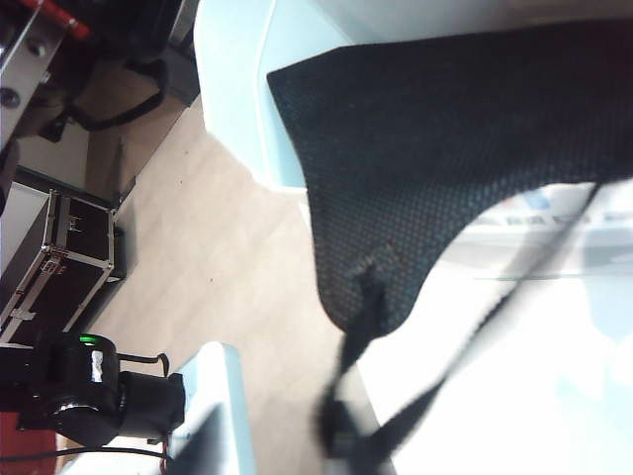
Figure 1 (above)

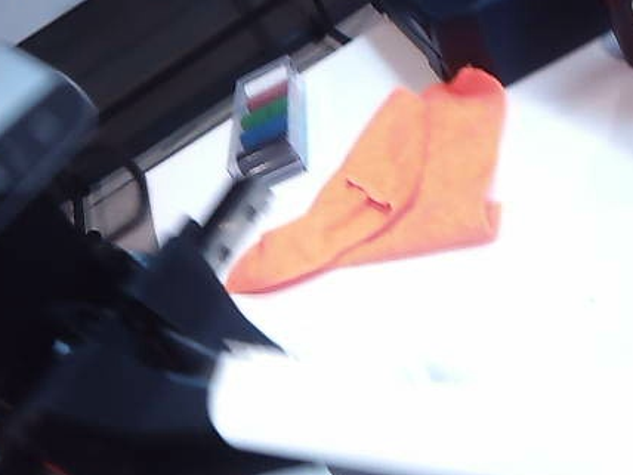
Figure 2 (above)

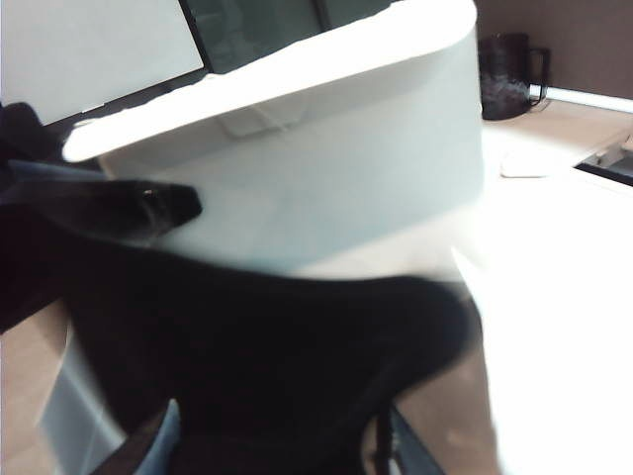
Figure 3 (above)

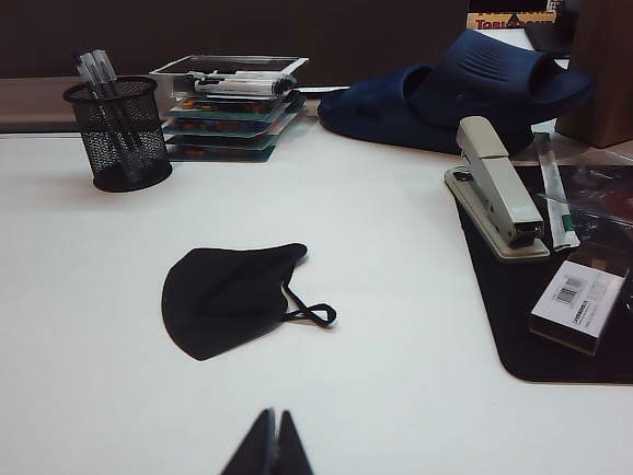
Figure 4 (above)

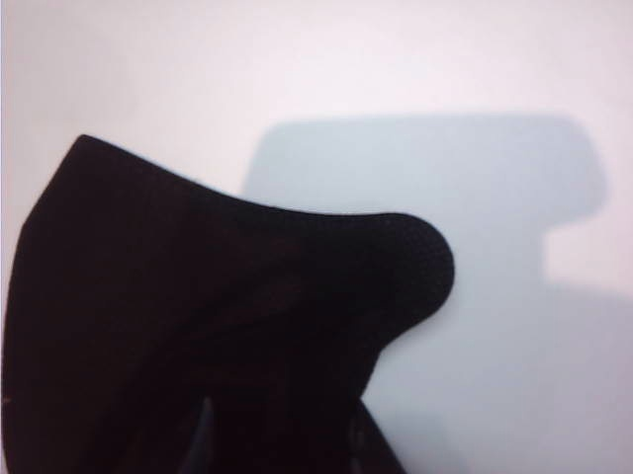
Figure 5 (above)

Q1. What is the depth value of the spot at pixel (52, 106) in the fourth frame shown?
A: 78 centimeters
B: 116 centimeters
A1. A

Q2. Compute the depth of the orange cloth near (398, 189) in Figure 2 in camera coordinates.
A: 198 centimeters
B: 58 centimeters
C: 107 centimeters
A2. B

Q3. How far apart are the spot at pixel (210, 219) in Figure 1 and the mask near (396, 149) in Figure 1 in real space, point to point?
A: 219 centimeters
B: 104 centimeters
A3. A

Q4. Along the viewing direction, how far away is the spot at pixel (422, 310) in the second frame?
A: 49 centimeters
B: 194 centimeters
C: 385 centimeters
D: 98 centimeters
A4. A

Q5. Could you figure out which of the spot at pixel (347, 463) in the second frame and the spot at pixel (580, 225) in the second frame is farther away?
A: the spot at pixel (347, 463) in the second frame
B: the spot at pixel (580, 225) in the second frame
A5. B

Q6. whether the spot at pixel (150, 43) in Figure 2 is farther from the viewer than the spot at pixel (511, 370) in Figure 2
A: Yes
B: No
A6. A

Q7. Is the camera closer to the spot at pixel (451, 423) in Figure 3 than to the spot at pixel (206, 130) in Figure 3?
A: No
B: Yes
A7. A

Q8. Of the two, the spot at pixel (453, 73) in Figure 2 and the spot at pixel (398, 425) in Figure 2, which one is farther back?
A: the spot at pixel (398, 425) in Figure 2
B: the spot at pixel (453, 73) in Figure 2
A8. B

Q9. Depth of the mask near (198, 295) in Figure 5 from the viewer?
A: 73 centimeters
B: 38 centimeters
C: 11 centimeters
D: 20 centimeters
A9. C

